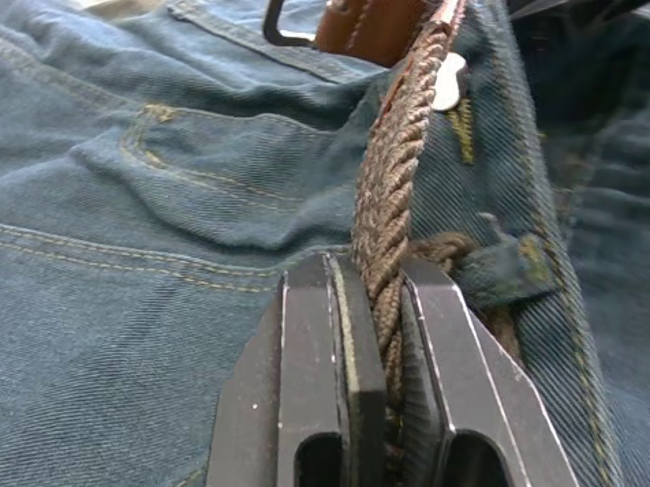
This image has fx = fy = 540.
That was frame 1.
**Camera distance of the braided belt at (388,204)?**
8.3 cm

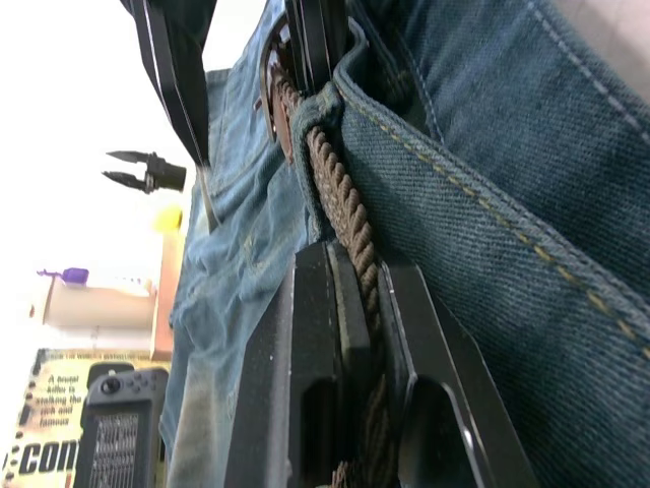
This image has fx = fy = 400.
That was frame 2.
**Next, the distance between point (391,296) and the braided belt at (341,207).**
2.9 cm

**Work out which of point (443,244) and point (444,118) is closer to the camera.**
point (443,244)

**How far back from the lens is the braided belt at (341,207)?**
9.1 cm

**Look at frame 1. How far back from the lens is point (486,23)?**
13.5 cm

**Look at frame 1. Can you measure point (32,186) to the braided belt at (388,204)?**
18.5 cm

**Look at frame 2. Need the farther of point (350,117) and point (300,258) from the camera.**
point (350,117)

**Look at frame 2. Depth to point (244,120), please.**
35.4 cm

